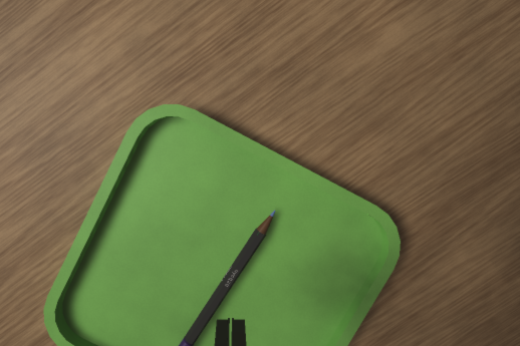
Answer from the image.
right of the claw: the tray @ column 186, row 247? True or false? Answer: False.
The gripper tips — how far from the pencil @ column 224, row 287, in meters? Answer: approx 0.061 meters
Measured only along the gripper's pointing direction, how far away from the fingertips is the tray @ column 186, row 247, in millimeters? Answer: I'd say 67 millimeters.
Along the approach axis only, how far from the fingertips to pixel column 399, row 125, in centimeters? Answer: Something like 6.8 centimeters.
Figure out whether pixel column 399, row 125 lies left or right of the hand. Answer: It's right for pixel column 399, row 125.
